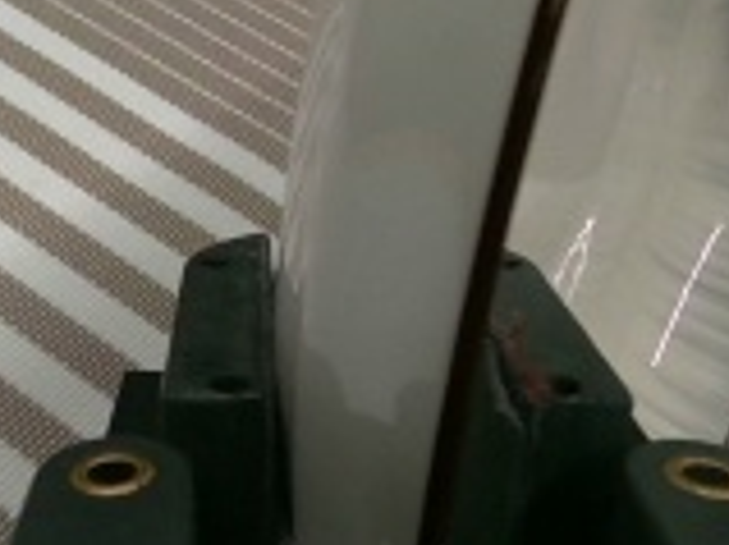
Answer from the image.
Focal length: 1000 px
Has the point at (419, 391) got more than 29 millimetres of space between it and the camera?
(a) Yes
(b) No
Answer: a
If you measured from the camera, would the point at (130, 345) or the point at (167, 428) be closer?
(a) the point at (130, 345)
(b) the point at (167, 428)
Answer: b
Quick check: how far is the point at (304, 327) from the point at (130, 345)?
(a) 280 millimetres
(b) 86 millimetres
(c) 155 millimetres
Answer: c
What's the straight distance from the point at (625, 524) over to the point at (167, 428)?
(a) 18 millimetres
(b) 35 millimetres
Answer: b
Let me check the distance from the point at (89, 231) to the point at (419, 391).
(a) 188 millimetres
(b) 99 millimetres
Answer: a
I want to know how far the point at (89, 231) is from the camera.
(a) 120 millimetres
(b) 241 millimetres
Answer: b
